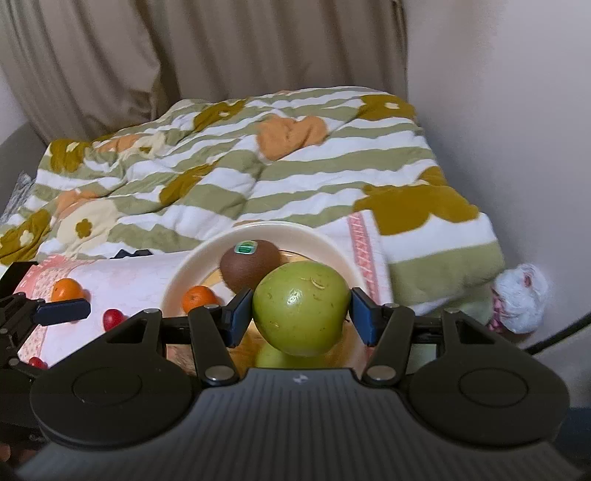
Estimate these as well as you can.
Operator: After mirroring the image left-to-right, would the green apple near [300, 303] sit to the left or right of the orange near [198, 296]?
Robot: Left.
Operator: If both were the same real size, which would look smaller in the photo: the green apple or the kiwi?
Robot: The kiwi.
Operator: Passing an item from the spot of the orange near [198, 296] to the spot of the green apple, which image direction does it move: left or right?
Robot: Right.
